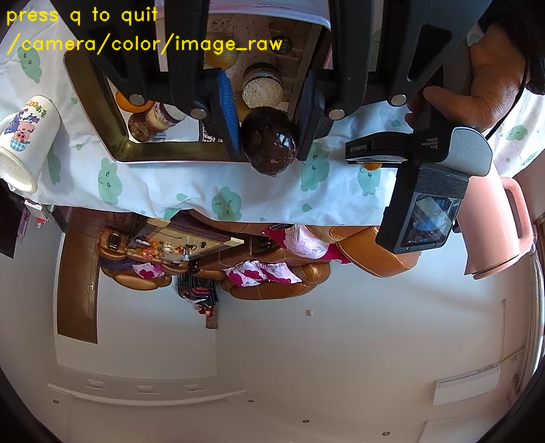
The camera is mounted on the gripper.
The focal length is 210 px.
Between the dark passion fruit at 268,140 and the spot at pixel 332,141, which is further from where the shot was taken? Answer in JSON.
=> {"value": "spot at pixel 332,141"}
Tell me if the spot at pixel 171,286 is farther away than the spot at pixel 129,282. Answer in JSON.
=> {"value": true}
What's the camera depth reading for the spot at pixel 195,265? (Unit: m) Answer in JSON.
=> {"value_m": 3.32}
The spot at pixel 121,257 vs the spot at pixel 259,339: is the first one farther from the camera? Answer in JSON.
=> {"value": false}
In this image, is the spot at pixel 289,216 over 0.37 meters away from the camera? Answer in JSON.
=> {"value": false}
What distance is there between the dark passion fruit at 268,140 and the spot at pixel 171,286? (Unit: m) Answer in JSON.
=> {"value_m": 4.49}
